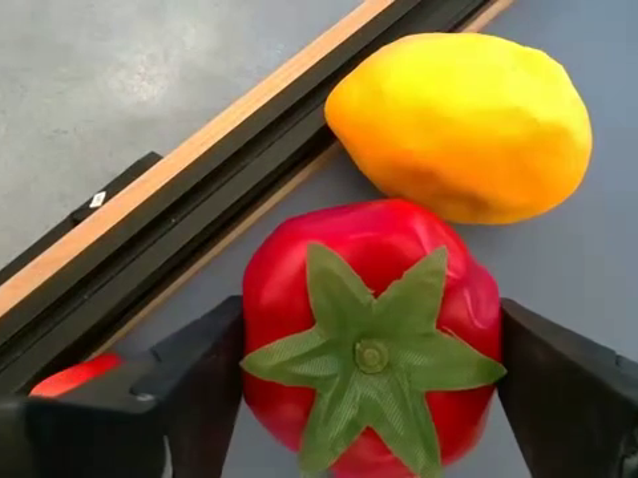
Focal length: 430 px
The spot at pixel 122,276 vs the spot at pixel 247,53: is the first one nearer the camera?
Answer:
yes
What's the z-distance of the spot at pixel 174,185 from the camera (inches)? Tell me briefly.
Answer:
5 inches, roughly.
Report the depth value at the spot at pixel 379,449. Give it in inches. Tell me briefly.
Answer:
Depth: 3 inches.
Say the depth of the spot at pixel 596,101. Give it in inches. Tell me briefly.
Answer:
It's roughly 7 inches from the lens.
